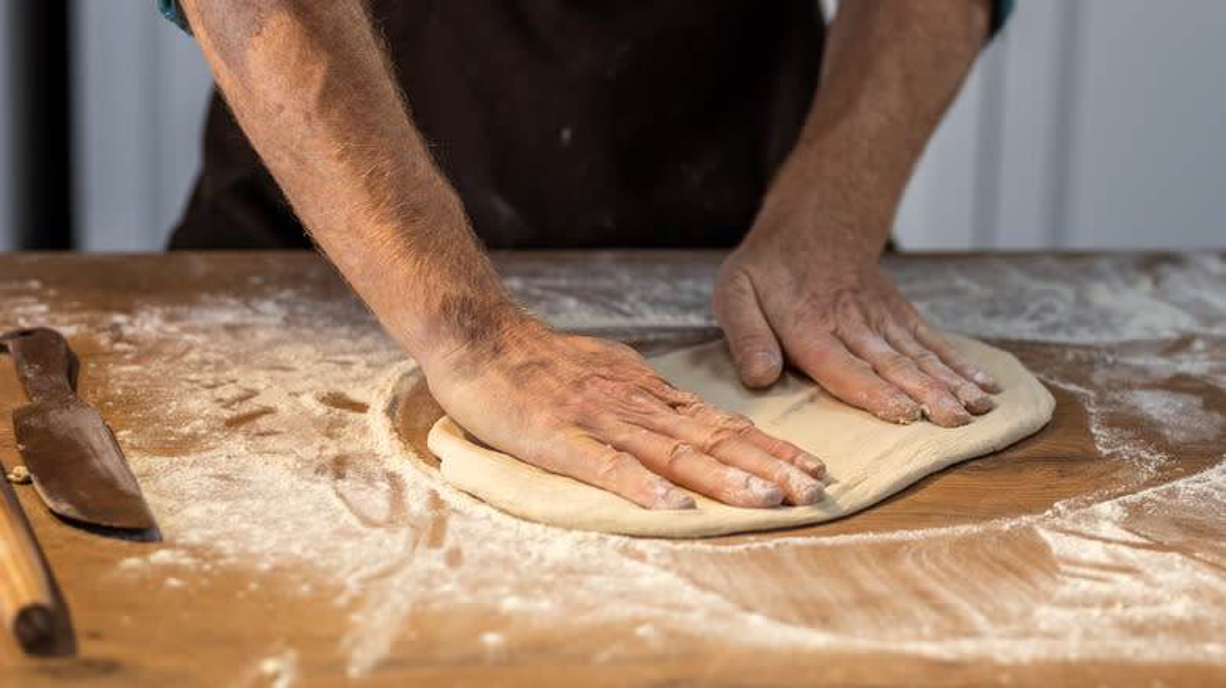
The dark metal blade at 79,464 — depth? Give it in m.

~0.668 metres

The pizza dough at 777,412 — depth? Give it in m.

~0.776 metres

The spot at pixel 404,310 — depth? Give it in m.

~0.742 metres

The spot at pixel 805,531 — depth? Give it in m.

~0.655 metres

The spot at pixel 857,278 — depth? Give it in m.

~0.875 metres

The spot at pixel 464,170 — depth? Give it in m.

~1.100 metres

